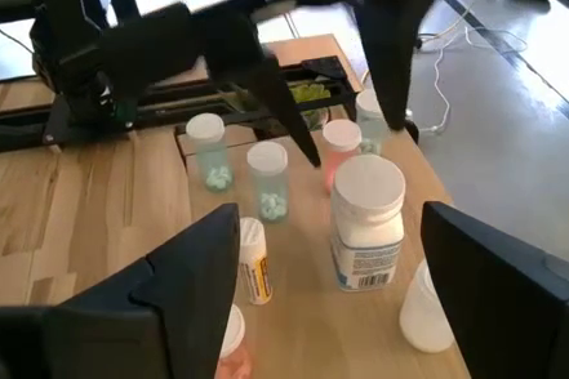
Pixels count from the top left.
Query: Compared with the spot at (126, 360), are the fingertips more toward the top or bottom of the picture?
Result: top
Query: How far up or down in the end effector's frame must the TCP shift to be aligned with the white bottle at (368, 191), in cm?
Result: down by 4.4 cm
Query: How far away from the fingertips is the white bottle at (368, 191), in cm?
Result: approx. 11.8 cm
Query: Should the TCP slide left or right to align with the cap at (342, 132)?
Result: right
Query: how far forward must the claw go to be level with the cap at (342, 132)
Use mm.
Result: approx. 183 mm
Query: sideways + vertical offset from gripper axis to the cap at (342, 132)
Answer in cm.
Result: right by 2.1 cm, down by 3.7 cm
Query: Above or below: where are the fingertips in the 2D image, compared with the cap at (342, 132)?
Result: below
